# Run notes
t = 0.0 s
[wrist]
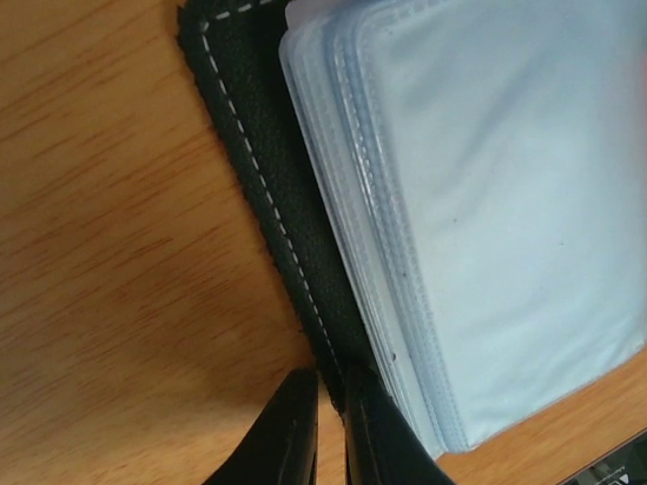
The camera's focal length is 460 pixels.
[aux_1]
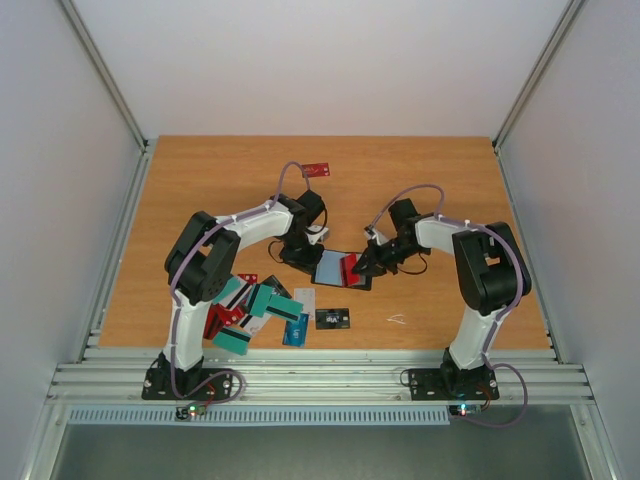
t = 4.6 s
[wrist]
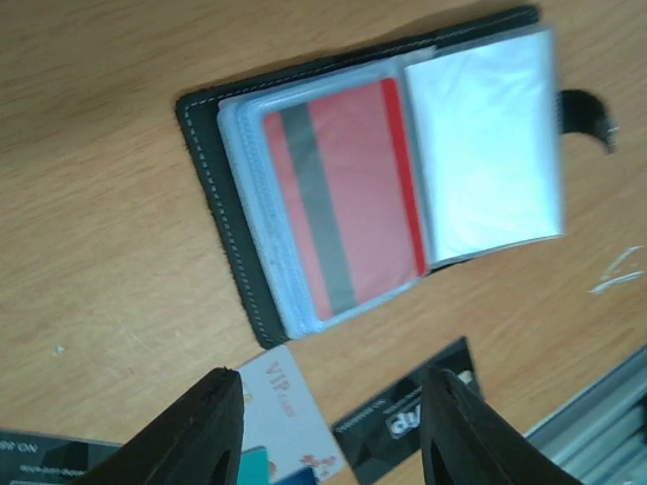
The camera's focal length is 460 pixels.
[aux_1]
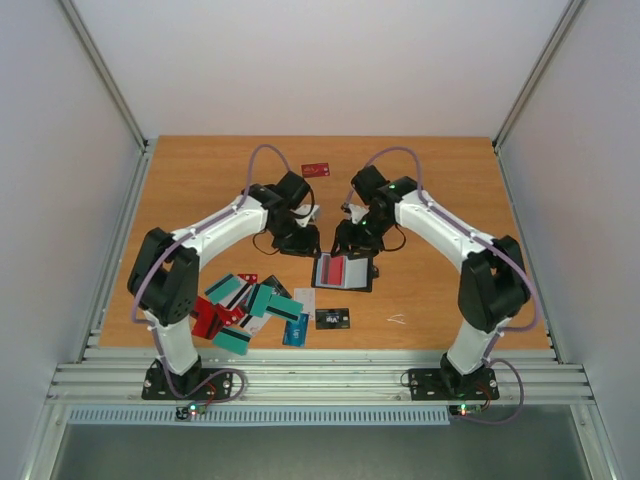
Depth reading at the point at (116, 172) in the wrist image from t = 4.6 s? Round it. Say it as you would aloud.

Fifteen centimetres.

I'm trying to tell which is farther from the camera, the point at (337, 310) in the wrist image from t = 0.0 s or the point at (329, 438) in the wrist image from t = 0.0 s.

The point at (329, 438) in the wrist image from t = 0.0 s.

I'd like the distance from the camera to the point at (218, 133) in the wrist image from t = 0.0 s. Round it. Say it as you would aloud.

Seven centimetres.

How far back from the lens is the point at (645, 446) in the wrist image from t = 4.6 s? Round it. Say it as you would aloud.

Thirty-six centimetres.

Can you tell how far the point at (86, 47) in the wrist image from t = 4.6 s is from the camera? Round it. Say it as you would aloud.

Fourteen centimetres.

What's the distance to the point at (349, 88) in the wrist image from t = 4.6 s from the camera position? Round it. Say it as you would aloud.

Sixteen centimetres.

